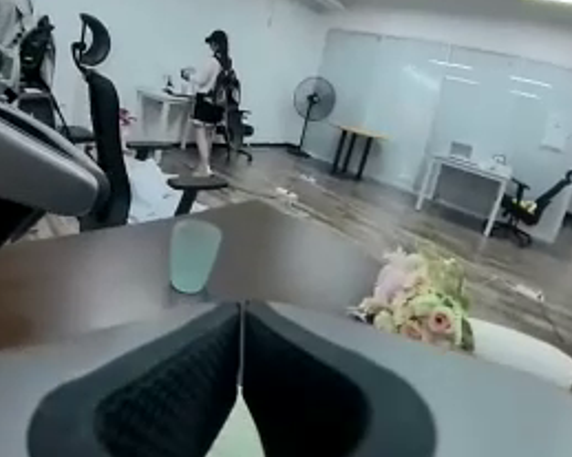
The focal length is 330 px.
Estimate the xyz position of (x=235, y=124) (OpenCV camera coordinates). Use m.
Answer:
(-0.562, -1.152, 3.570)

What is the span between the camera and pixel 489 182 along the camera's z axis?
431.5cm

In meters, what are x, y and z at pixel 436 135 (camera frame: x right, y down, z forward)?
(2.286, -1.297, 4.725)

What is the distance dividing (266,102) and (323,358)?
535.8 cm

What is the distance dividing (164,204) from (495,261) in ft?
10.745

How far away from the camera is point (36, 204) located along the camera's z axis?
0.133m

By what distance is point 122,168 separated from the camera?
1104 millimetres

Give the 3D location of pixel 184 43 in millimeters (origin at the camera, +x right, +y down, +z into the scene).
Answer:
(-1215, -2212, 3458)

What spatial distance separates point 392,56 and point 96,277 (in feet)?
18.534

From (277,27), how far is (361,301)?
200.14 inches

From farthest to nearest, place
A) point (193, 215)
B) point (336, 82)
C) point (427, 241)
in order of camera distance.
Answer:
1. point (336, 82)
2. point (427, 241)
3. point (193, 215)

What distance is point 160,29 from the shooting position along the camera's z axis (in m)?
3.129

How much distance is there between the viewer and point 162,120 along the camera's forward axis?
3.443 m

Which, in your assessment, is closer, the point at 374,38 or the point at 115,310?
the point at 115,310

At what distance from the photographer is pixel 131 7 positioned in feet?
9.041

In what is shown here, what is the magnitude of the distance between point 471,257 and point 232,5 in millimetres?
4185

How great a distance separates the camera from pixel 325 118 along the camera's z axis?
5.737 metres

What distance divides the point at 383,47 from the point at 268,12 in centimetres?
204.9

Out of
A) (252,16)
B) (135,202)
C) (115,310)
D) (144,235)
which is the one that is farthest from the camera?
(252,16)

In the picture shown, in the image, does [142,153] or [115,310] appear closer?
[115,310]

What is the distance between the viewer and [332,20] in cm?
539.3

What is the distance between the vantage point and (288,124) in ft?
18.649

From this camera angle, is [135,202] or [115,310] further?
[135,202]
